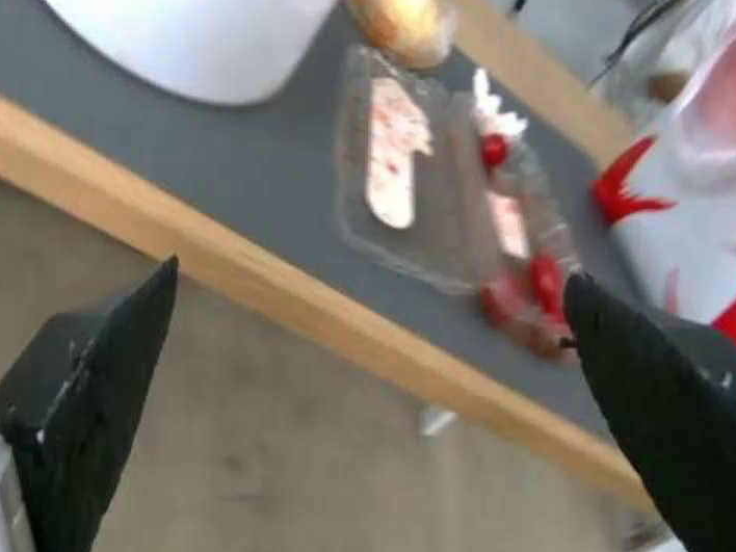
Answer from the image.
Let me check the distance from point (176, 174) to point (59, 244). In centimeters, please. Somewhere around 102.9cm.
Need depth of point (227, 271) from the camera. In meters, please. Roughly 0.266m.
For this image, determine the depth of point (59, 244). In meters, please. The depth is 1.102m.
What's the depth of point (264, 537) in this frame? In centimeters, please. Maybe 102.3cm.
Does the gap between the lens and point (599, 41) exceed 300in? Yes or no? no
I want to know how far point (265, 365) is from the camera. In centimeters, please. That's 123.3cm.
